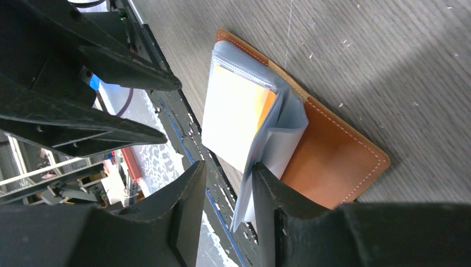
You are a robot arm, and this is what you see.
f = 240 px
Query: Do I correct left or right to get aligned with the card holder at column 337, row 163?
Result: right
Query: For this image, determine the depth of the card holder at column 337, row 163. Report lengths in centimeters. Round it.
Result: 14 centimeters
